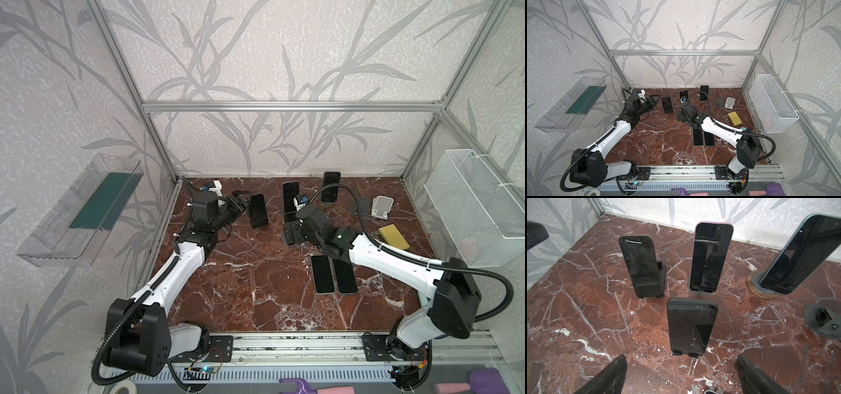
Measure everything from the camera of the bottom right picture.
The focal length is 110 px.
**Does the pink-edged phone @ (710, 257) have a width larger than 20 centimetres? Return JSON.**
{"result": false}

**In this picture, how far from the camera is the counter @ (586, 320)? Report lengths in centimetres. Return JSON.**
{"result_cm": 31.3}

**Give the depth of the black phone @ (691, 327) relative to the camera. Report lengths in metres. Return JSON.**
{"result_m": 0.178}

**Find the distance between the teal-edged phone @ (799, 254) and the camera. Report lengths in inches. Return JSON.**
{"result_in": 8.5}

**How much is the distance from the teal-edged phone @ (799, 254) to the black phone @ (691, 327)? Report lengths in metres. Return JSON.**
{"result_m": 0.251}

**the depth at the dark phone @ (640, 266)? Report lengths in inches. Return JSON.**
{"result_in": 10.1}

